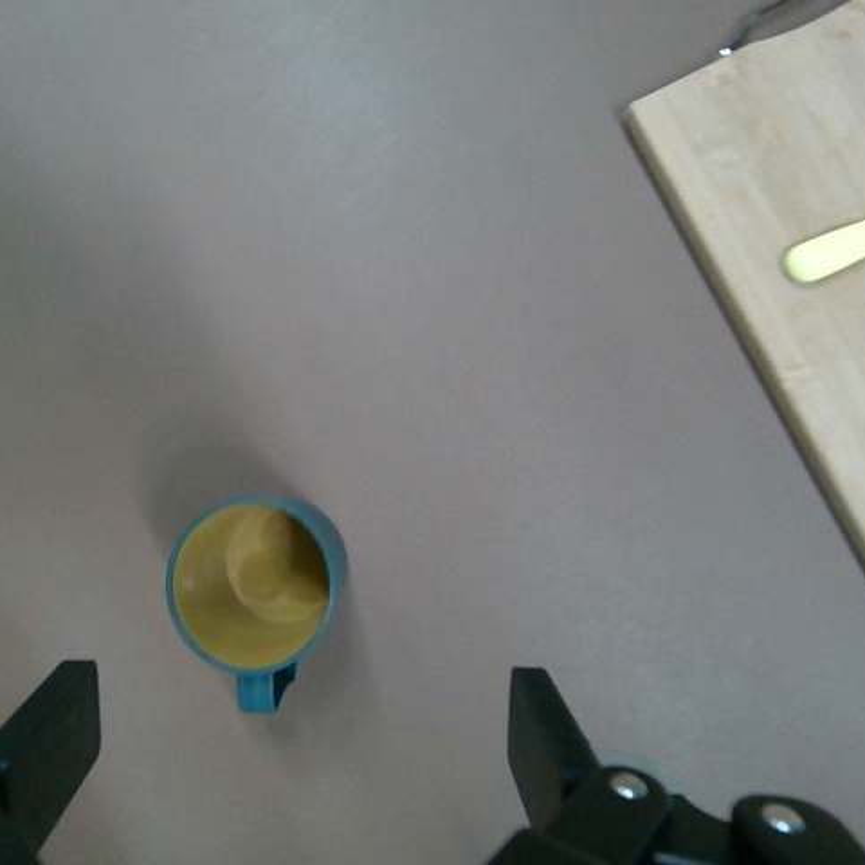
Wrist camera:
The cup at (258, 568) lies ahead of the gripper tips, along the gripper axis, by 25 centimetres.
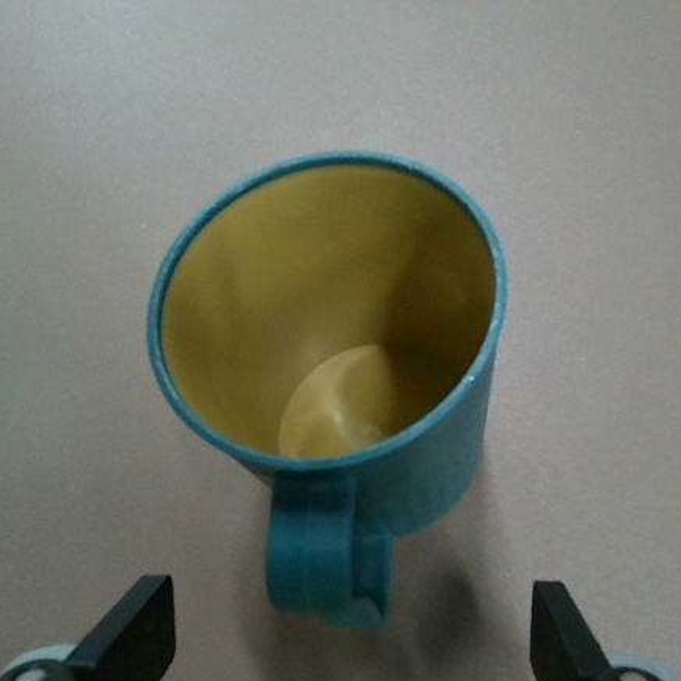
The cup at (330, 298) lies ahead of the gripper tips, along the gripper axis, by 4 centimetres.
